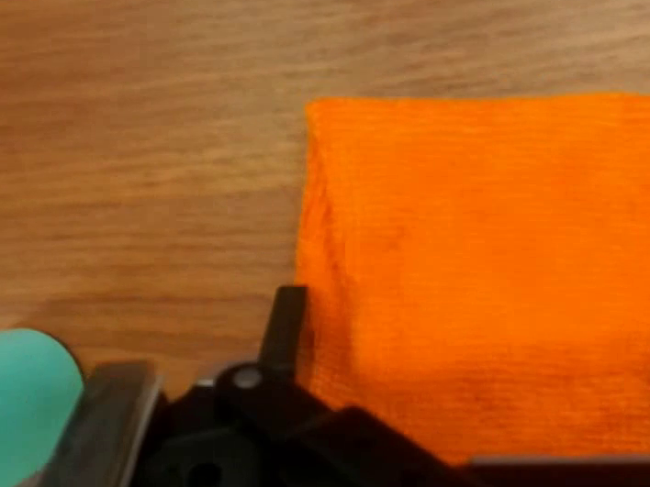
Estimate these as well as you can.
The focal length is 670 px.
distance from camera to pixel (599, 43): 16.5 centimetres
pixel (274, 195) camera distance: 18.8 centimetres
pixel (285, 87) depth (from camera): 18.6 centimetres
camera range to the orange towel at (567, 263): 16.4 centimetres
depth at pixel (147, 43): 19.5 centimetres
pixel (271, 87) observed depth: 18.7 centimetres
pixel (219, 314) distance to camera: 19.4 centimetres
